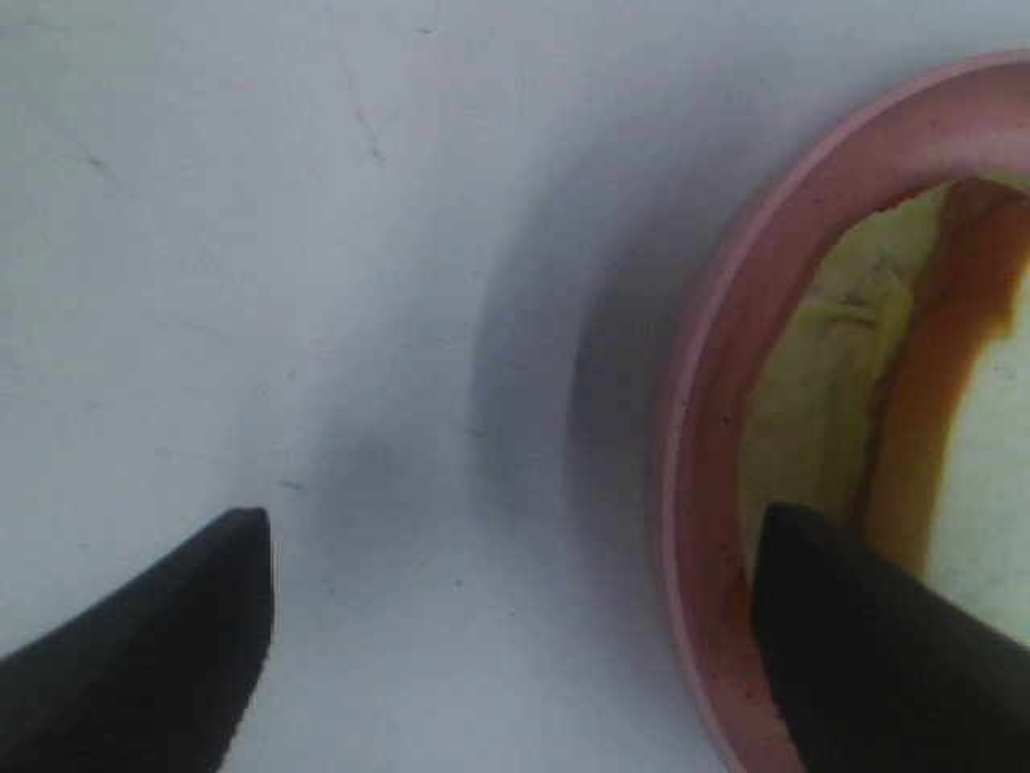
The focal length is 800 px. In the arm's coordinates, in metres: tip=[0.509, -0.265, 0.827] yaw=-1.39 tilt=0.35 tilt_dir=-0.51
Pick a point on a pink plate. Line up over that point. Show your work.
Pink plate: pixel (956, 121)
Spot straight below the gripper: (434, 452)
Offset right in the picture: about 0.125 m
Offset up in the picture: about 0.082 m
Picture right, in the arm's axes = (cos(yaw), sin(yaw)) = (cos(-1.39), sin(-1.39)) = (0.180, -0.984)
Picture up, in the arm's axes = (-sin(yaw), cos(yaw)) = (0.984, 0.180)
Move = offset right * picture right + offset up * picture up = 0.125 * (0.180, -0.984) + 0.082 * (0.984, 0.180) = (0.103, -0.108) m
New position = tip + move = (0.509, -0.265) + (0.103, -0.108) = (0.612, -0.373) m
Distance to move = sqrt(0.103^2 + (-0.108)^2) = 0.149 m
Lined up to begin with (within 0.02 m)? 0.149 >= 0.02, so no
